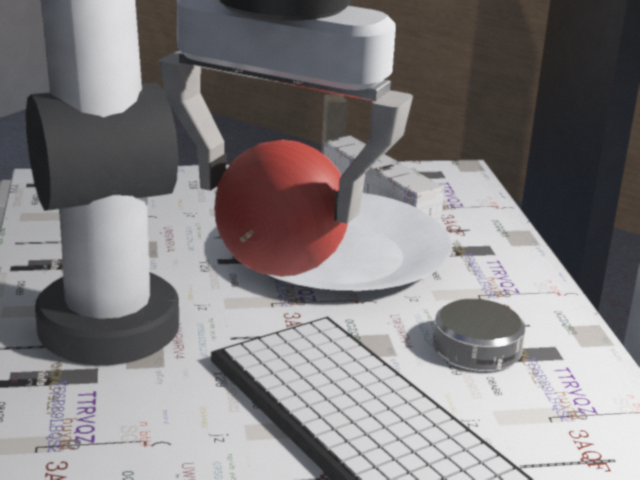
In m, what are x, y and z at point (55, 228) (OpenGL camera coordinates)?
(-0.298, 0.013, -1.249)

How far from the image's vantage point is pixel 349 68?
52.5 centimetres

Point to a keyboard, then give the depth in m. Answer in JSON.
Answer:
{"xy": [356, 409], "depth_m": 0.931}

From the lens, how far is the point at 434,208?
4.292ft

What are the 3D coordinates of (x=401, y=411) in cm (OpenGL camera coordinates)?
(6.9, -14.4, -93.1)

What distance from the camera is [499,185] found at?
1.418 m

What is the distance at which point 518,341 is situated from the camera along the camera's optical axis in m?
1.020

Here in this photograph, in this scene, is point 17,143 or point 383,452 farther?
point 17,143

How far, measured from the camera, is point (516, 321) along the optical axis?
103.9 cm

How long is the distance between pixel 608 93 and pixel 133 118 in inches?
63.85

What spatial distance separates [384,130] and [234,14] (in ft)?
0.304

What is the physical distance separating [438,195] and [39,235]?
0.460 metres

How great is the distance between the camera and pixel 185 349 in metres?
1.034

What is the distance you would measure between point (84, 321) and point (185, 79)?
47.1 centimetres

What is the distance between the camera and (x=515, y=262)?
1.226 meters

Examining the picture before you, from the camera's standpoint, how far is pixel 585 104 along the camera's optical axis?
2.474 metres

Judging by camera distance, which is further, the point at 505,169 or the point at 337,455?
the point at 505,169

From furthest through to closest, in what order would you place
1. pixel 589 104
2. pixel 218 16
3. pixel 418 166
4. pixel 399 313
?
pixel 589 104
pixel 418 166
pixel 399 313
pixel 218 16
